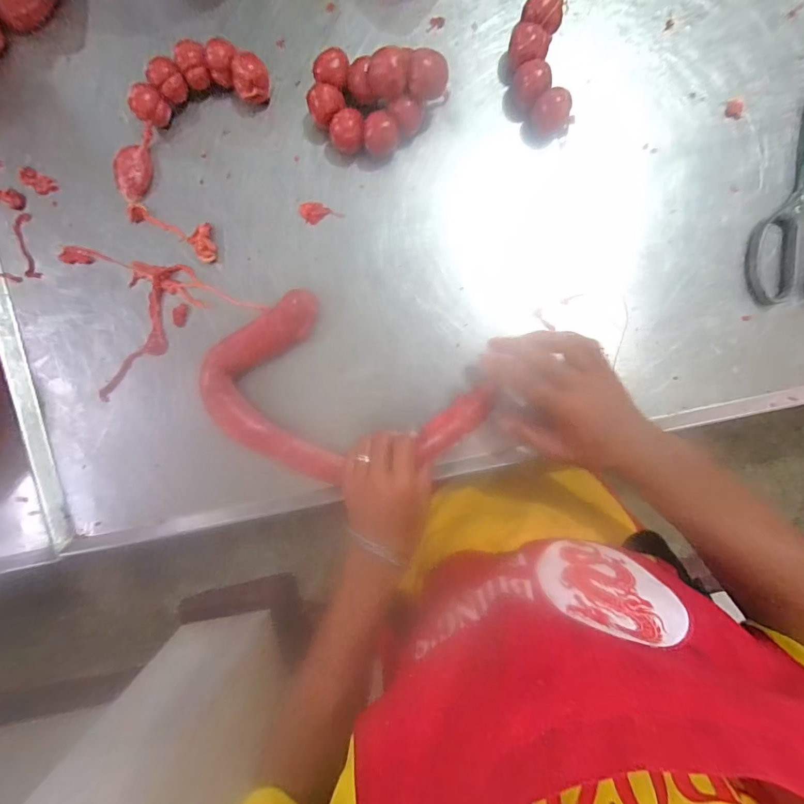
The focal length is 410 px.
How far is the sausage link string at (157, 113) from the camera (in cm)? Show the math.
Endpoints: (220, 38), (158, 227)
Real size ~ 20.0 cm
Size in the image = sqrt((220 - 158)**2 + (227 - 38)**2) = 199 px
Depth = focal length * real size / size in the image = 410 * 20.0 / 199 = 41.2 cm
